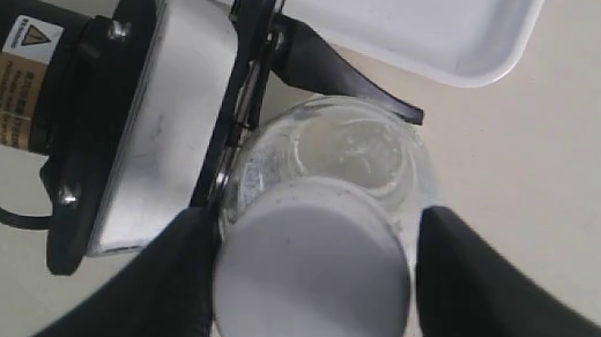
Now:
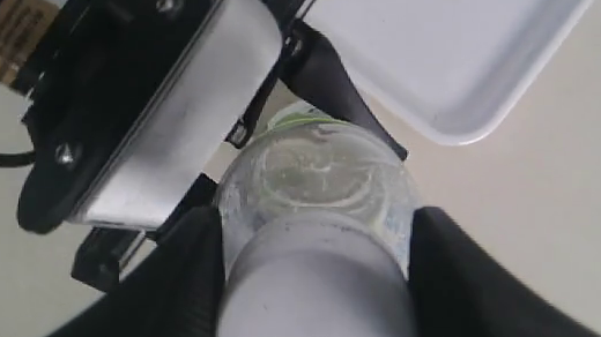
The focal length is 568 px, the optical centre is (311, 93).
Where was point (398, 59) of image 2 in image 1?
[401, 18]
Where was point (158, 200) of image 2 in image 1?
[165, 216]
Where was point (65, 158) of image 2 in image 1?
[67, 199]
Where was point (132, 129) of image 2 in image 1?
[116, 157]
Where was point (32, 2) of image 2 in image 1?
[21, 66]
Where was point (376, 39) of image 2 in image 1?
[374, 5]
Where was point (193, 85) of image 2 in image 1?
[160, 102]
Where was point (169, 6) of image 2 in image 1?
[117, 33]
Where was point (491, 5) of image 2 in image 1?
out of view
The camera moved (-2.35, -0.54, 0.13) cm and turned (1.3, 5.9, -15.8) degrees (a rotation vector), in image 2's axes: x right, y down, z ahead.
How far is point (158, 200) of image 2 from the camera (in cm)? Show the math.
Match in image 1: (165, 216)
Lens distortion: small
With the camera's turn undone = (165, 216) rotated by (-1.3, -5.9, 15.8) degrees = (69, 180)
Parallax in x = 69 - 158 = -89 px
Pixels from centre = 69 - 311 = -242 px
Depth = (focal length · move right - pixels from centre · move ahead) / parallax = (568 · (-2.35) - (-242) · 0.13) / (-89) = (-1334.8 - (-31.46)) / (-89) = -1303.34 / (-89) = 14.6 cm
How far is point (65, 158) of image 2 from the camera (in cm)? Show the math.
Match in image 1: (67, 199)
Lens distortion: small
With the camera's turn undone = (67, 199) rotated by (-1.3, -5.9, 15.8) degrees = (-29, 135)
Parallax in x = -29 - 65 = -94 px
Pixels from centre = -29 - 311 = -340 px
Depth = (focal length · move right - pixels from centre · move ahead) / parallax = (568 · (-2.35) - (-340) · 0.13) / (-94) = (-1334.8 - (-44.2)) / (-94) = -1290.6 / (-94) = 13.7 cm
